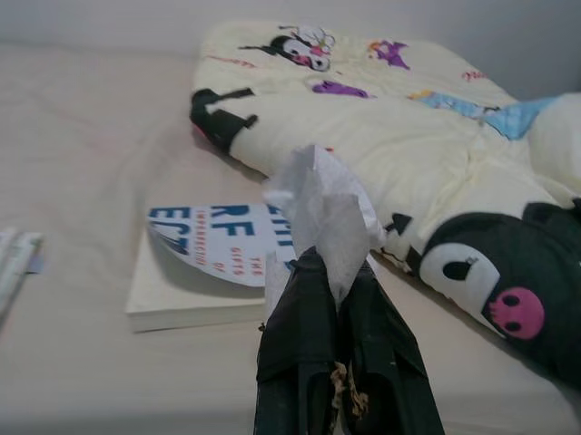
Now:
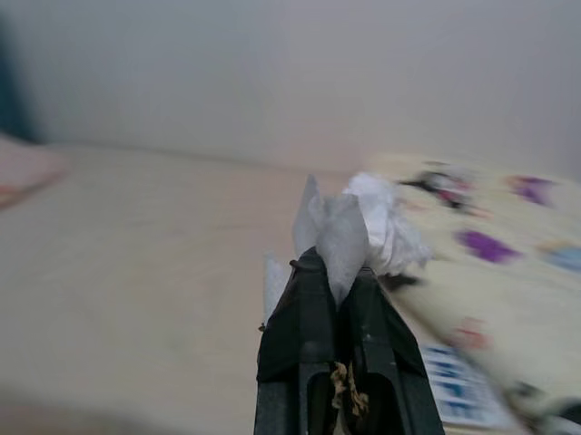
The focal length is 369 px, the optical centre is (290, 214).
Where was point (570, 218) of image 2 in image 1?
[433, 74]
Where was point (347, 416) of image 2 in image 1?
on the gripper
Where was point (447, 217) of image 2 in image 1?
[302, 74]
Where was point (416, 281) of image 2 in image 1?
[254, 123]
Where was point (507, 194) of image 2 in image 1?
[370, 57]
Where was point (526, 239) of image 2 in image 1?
[391, 92]
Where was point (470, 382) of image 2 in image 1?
hidden
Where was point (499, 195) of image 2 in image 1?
[361, 58]
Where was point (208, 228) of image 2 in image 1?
out of view
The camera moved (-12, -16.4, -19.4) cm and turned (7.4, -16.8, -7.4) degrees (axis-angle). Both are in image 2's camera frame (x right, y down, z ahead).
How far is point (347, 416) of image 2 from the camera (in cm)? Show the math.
In image 1: it moves with the camera, so can't triangulate
Estimated depth ~ 6.7 cm
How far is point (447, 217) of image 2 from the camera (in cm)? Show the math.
In image 1: (302, 74)
Lens distortion: small
Corrected for the turn = (302, 74) rotated by (-7.4, 16.8, 7.4) degrees = (427, 130)
Shift in y = 130 - 217 = -87 px
Pixels from centre = 130 - 214 = -84 px
Depth = (focal length * move down - pixels from centre * move ahead) / shift = (369 * (-16.4) - (-84) * (-19.4)) / (-87) = (-6051.6 - 1629.6) / (-87) = -7681.2 / (-87) = 88.3 cm
